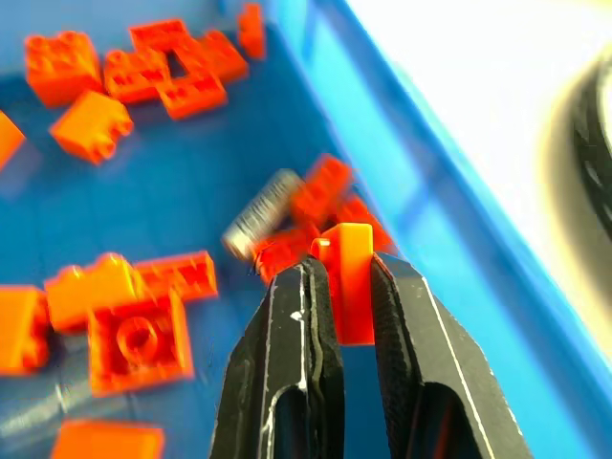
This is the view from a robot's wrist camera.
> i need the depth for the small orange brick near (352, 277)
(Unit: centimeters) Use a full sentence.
The distance between the lens and the small orange brick near (352, 277) is 9.4 centimeters.
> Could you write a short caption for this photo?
A gripper picks up a toy brick from a bin of scattered building bricks.
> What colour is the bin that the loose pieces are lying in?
The bin is blue.
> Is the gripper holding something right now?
Yes, it has a small brick pinched between its jaws.
